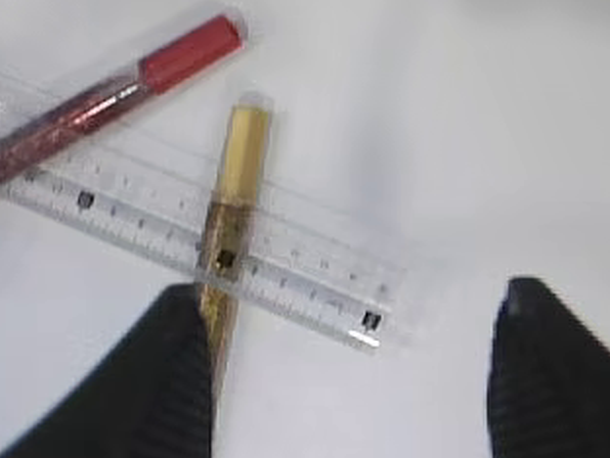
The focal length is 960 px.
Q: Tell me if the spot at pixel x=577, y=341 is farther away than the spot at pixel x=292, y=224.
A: no
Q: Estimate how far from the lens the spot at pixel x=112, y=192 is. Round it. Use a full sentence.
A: Measured from the camera, the spot at pixel x=112, y=192 is 0.33 m away.
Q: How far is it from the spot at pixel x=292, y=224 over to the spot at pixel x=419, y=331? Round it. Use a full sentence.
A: A string stretched from the spot at pixel x=292, y=224 to the spot at pixel x=419, y=331 would measure 0.05 m.
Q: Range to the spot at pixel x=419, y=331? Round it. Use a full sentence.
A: In this image, the depth of the spot at pixel x=419, y=331 is roughly 0.32 m.
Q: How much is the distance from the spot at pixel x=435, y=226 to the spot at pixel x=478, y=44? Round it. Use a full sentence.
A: The spot at pixel x=478, y=44 lies at a distance from the spot at pixel x=435, y=226 of about 0.06 m.
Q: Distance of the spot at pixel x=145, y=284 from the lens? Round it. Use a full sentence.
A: The spot at pixel x=145, y=284 lies at roughly 0.33 m from the camera.
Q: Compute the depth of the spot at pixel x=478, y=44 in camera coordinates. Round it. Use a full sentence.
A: The distance from the camera to the spot at pixel x=478, y=44 is 0.30 m.
